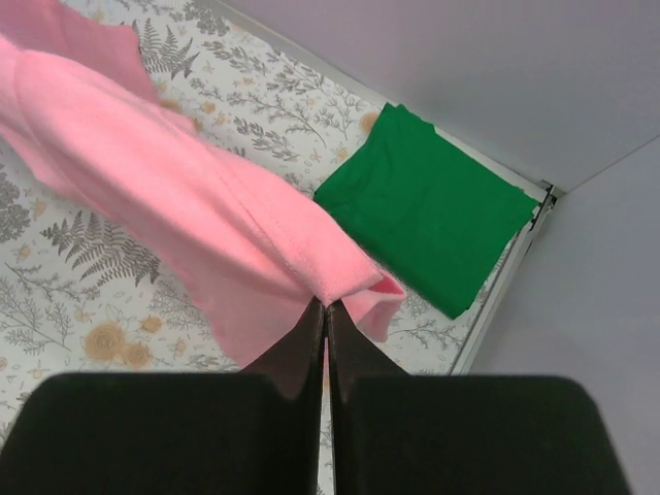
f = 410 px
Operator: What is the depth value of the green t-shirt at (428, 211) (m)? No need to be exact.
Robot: Roughly 0.53 m.
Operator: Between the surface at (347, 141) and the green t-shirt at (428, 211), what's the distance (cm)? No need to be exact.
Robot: 15 cm or so.
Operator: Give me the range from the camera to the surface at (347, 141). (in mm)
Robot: Roughly 574 mm from the viewpoint.
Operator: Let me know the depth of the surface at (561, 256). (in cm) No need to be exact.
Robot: 49 cm or so.
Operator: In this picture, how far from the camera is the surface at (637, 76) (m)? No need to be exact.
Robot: Somewhere near 0.40 m.
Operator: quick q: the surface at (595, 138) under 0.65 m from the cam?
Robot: Yes
